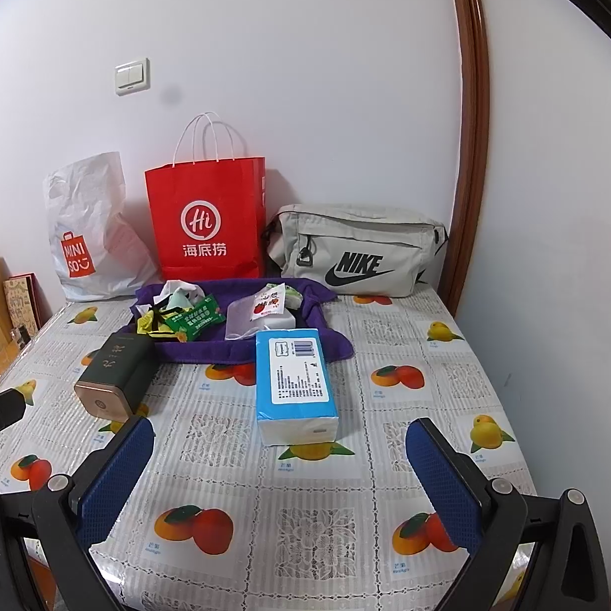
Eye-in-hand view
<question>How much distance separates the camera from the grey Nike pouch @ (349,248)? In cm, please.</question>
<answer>I'd estimate 58.1 cm.</answer>
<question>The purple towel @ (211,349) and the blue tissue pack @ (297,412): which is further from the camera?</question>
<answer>Looks like the purple towel.</answer>
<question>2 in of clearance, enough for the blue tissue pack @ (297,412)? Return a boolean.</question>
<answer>false</answer>
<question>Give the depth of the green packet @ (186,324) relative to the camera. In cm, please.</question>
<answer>47.8 cm from the camera.</answer>
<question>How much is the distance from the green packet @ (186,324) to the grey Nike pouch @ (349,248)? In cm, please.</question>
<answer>That's roughly 34.1 cm.</answer>
